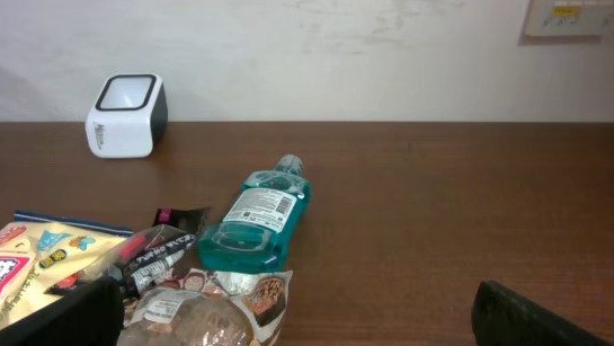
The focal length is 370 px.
I'd like the distance from the camera to the point at (67,238). Roughly is fine.
Answer: ~310 millimetres
Find the real distance, not the image one, between the point at (11,200) and the point at (67,238). Roughly is fine.
Answer: ~187 millimetres
The point at (377,293) or the point at (161,211): which one is farther away from the camera?
Answer: the point at (161,211)
From this vantage point, how far off is the point at (11,200)? Roughly is fine.
Answer: ~425 millimetres
How far is the point at (475,171) from where the picture was taken? Roughly is fine.
Answer: ~489 millimetres
camera to the point at (532,193) distance pls
Roughly is fine.
Answer: ~448 millimetres
